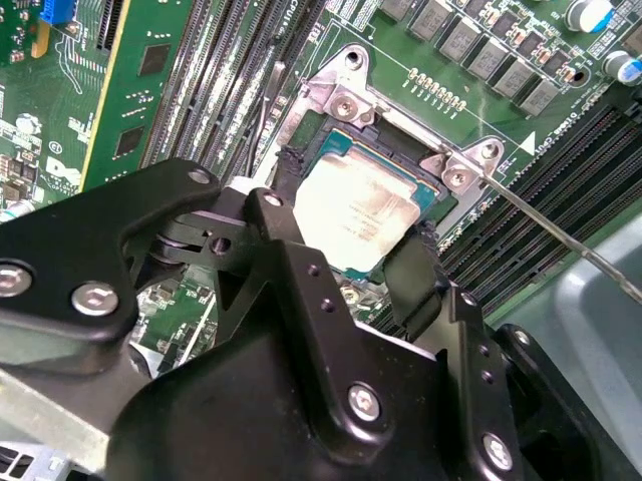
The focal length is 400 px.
Prompt: which of the spot at pixel (471, 285) and the spot at pixel (439, 145) does the camera see from farther away
Response: The spot at pixel (471, 285).

Prompt: What's the distance from my viewpoint to the spot at pixel (321, 452)? Report lengths in meters.
Response: 0.060 metres.

Prompt: What's the z-distance of the spot at pixel (488, 103) from the camera? Report lengths in meters.
Response: 0.128 metres.

Prompt: How far do you reckon the spot at pixel (471, 285) is from the spot at pixel (439, 145)? Report lengths in meters.
Response: 0.070 metres.

Prompt: What is the depth value of the spot at pixel (313, 222)? Report lengths in meters.
Response: 0.153 metres.

